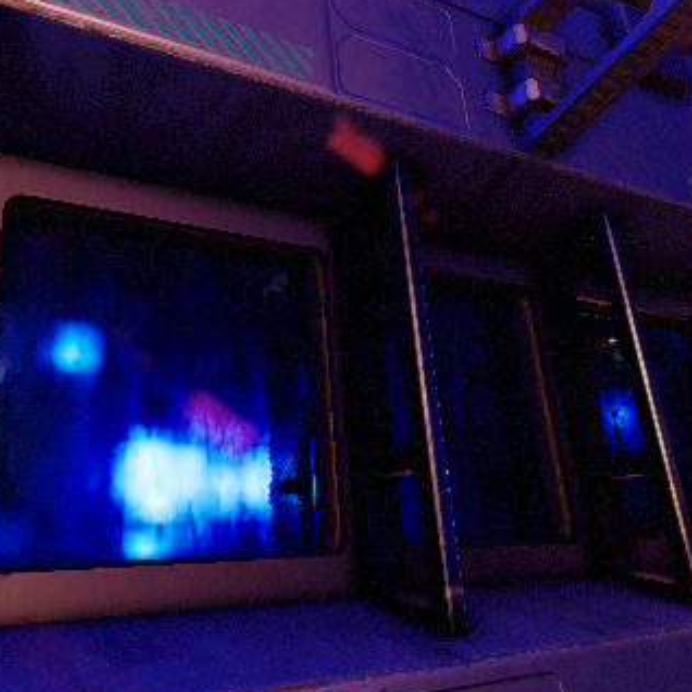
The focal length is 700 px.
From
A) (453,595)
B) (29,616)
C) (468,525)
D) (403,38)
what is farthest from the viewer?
(468,525)

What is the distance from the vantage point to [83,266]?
7.79ft

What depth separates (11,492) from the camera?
2.08m

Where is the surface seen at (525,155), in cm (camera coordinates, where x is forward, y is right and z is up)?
(274, 70, 77)

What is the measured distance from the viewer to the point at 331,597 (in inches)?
93.5

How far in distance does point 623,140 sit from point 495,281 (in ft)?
2.82

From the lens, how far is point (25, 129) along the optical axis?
2.08 meters

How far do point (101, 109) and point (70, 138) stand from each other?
16 cm

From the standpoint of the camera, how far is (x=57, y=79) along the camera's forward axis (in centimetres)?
195

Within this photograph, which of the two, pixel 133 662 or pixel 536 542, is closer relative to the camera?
pixel 133 662

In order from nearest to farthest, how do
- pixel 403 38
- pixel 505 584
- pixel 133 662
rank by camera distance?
pixel 133 662 < pixel 403 38 < pixel 505 584

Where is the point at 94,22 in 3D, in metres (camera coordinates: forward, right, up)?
(1.84, -0.72, 0.92)

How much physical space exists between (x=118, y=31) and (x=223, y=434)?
138 cm

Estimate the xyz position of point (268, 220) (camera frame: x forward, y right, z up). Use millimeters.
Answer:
(2640, -305, 496)

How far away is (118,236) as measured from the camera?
2.45 meters

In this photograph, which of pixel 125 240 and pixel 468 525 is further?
pixel 468 525

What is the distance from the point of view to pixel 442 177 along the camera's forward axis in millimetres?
2729

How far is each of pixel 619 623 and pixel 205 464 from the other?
1.43 m

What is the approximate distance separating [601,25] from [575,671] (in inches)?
112

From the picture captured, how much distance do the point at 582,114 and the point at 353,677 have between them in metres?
2.09

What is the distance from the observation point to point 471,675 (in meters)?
1.94

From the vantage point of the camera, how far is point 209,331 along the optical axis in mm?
2580

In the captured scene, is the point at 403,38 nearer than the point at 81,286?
No
